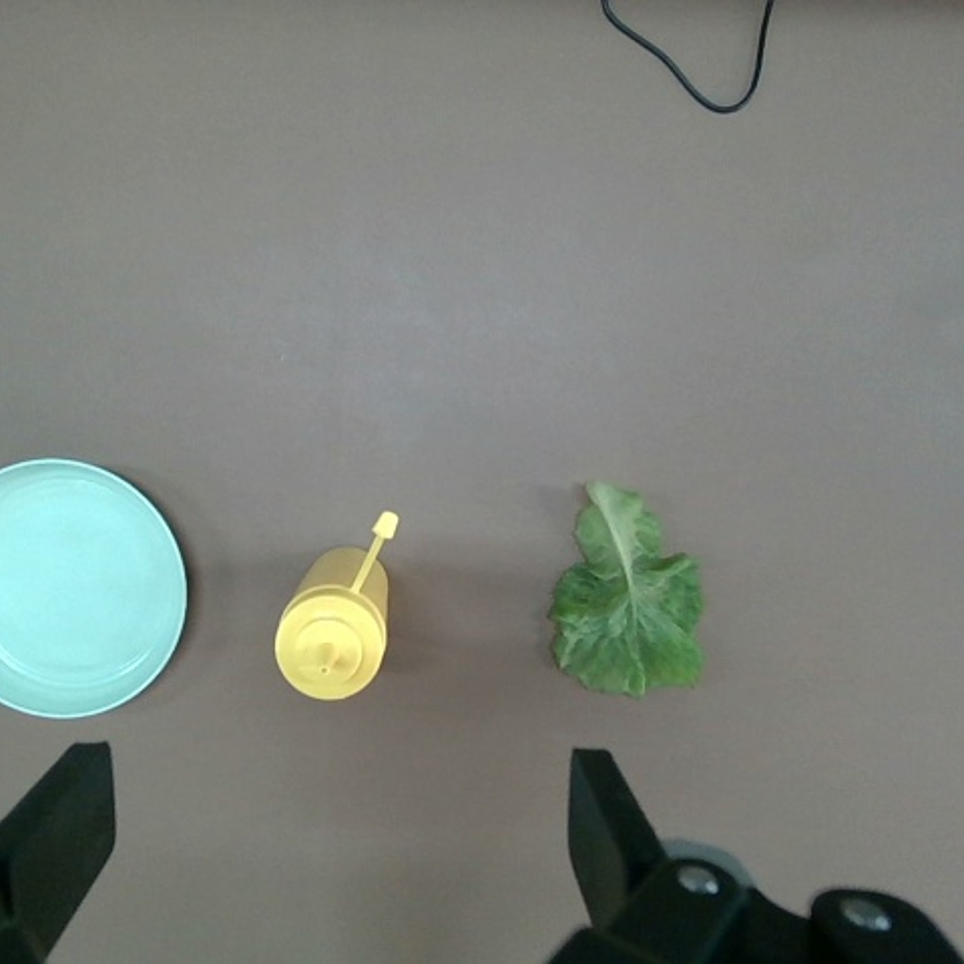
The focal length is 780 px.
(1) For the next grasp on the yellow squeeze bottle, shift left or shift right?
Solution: Left
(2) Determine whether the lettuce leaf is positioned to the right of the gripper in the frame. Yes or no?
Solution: Yes
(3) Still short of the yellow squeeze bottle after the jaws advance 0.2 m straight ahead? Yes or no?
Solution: Yes
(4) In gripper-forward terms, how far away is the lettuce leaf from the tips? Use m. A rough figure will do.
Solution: Approx. 0.40 m
